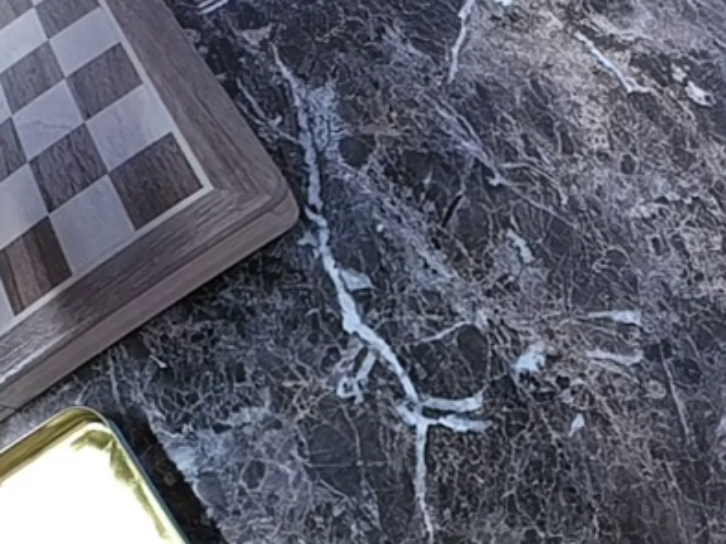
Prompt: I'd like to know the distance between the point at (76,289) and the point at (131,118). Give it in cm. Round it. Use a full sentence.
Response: The point at (76,289) and the point at (131,118) are 7 cm apart.

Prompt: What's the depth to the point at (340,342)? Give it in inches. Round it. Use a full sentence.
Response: The range from the camera to the point at (340,342) is 9 in.

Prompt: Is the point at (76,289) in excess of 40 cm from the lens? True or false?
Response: False.

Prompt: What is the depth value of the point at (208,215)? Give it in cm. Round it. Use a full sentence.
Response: Looking through the camera, the point at (208,215) is about 22 cm away.

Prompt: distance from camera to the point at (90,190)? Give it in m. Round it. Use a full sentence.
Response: Relative to the camera, the point at (90,190) sits at a depth of 0.23 m.

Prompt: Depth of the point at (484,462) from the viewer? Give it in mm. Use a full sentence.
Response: Along the camera's viewing axis, the point at (484,462) is 222 mm out.

